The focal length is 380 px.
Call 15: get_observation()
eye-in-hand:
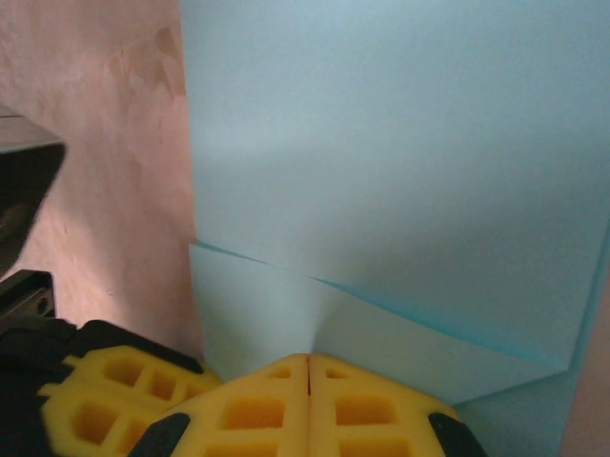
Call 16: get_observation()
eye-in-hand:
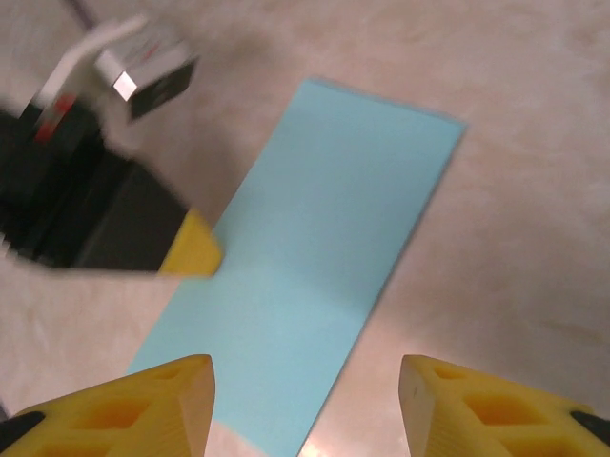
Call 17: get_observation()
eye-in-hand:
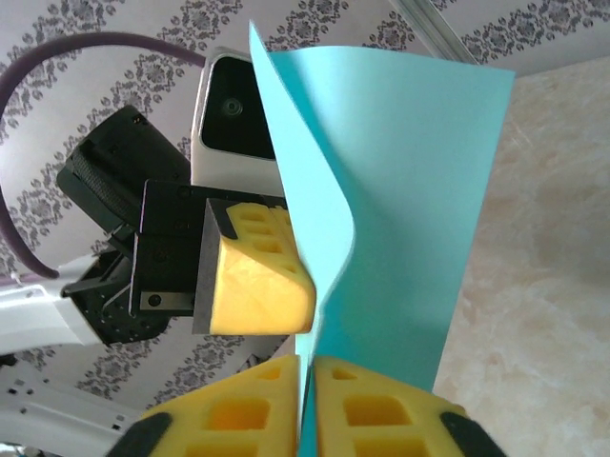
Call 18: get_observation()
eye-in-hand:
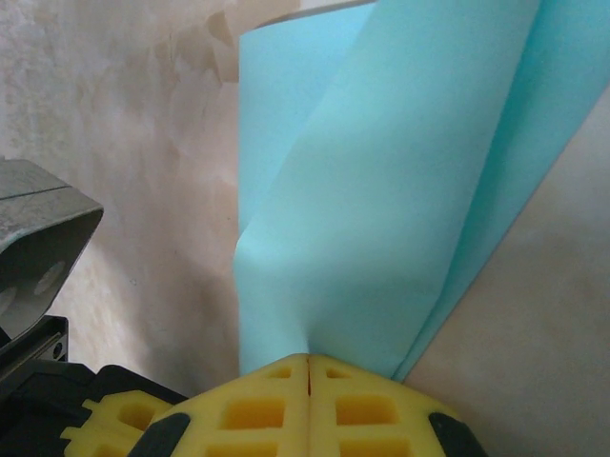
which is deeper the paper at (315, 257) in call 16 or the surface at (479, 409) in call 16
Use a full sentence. Between the paper at (315, 257) in call 16 and the surface at (479, 409) in call 16, the more distant from the lens is the paper at (315, 257) in call 16.
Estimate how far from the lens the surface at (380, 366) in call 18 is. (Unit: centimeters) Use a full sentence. The estimated depth of the surface at (380, 366) in call 18 from the camera is 8.3 centimetres.
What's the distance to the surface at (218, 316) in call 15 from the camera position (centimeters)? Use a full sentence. The surface at (218, 316) in call 15 sits 11.9 centimetres from the camera.
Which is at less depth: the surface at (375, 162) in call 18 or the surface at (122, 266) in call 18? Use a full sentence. In the depth comparison of the surface at (375, 162) in call 18 and the surface at (122, 266) in call 18, the closer one is the surface at (375, 162) in call 18.
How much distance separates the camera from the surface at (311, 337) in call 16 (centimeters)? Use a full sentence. Along the camera's viewing axis, the surface at (311, 337) in call 16 is 19.8 centimetres out.
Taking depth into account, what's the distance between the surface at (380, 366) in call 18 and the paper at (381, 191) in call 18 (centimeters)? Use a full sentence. In the real scene, the surface at (380, 366) in call 18 and the paper at (381, 191) in call 18 are separated by 3.9 centimetres, point to point.
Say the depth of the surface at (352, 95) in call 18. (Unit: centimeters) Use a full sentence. The camera depth at the surface at (352, 95) in call 18 is 7.8 centimetres.
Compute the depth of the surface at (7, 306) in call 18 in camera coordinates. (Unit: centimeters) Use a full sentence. In camera coordinates, the surface at (7, 306) in call 18 has a depth of 9.3 centimetres.
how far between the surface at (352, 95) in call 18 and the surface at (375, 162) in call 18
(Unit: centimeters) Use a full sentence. The real-world distance between the surface at (352, 95) in call 18 and the surface at (375, 162) in call 18 is approximately 1.5 centimetres.
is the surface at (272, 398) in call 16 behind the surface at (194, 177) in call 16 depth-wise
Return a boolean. False
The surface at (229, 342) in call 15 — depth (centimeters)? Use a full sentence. Looking through the camera, the surface at (229, 342) in call 15 is about 11.7 centimetres away.
